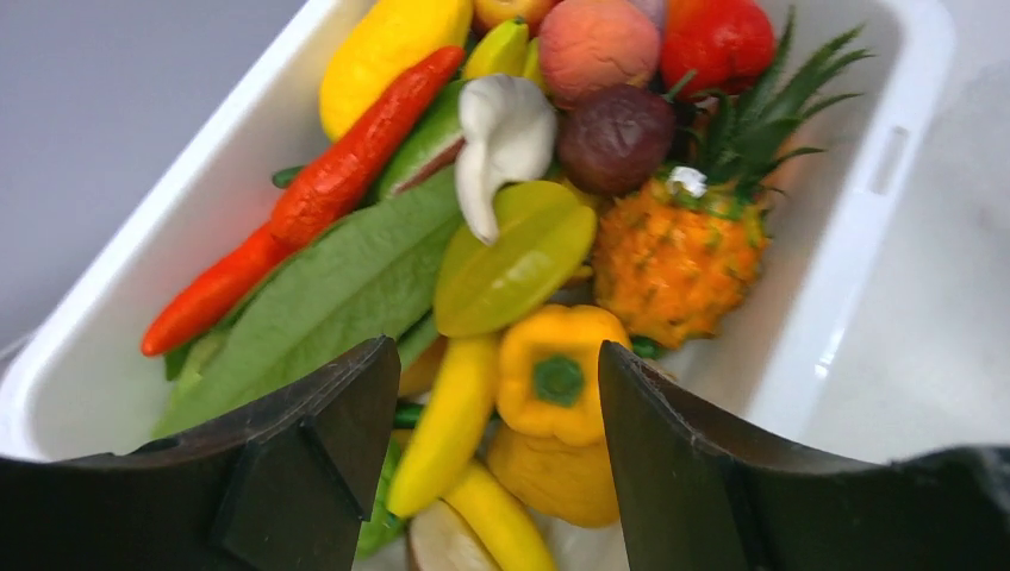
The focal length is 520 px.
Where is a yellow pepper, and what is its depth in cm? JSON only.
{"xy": [556, 372], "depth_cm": 25.9}
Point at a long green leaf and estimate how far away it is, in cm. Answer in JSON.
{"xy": [322, 296], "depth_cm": 25.9}
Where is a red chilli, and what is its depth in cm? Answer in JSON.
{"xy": [310, 200], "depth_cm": 27.5}
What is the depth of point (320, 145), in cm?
32.5
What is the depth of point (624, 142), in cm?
26.5
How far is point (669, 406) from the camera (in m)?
0.09
